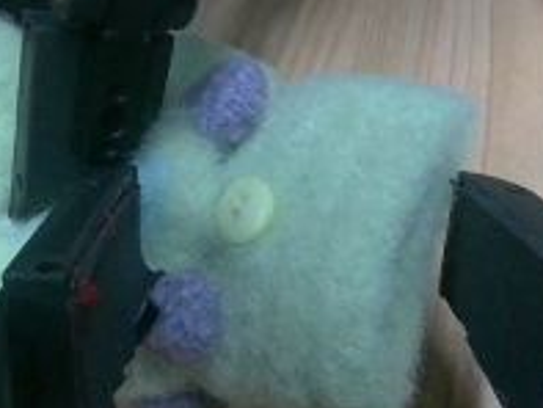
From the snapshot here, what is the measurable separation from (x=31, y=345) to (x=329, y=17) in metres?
0.12

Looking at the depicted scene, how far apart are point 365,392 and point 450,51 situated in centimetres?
10.0

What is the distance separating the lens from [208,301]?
87 mm

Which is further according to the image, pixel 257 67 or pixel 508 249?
pixel 257 67

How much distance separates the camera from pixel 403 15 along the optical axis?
0.519 ft

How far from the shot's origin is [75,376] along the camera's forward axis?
6.5 cm

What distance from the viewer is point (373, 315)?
0.262 ft

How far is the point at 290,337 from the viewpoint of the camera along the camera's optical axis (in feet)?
0.27

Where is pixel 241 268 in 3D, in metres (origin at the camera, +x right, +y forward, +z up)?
(-0.004, 0.087, -0.009)

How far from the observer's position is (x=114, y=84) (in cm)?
8.7

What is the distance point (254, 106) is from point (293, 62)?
0.07 metres

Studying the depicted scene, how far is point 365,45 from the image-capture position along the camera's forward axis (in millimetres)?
156

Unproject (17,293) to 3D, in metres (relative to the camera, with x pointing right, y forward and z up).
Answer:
(-0.028, 0.064, -0.010)

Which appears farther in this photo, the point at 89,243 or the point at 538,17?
the point at 538,17

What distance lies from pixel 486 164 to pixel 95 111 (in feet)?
0.28

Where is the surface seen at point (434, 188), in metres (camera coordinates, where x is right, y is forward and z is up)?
(0.024, 0.090, 0.002)

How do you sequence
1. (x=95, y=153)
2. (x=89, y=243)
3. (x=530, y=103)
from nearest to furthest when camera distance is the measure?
(x=89, y=243) → (x=95, y=153) → (x=530, y=103)

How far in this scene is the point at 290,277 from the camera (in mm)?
84

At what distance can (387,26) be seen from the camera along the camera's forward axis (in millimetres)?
158

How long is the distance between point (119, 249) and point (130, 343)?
1.4 centimetres

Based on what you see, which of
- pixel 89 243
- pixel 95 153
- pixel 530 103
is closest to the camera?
pixel 89 243

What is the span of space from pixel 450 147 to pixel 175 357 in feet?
0.17

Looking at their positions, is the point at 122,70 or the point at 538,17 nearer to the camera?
the point at 122,70
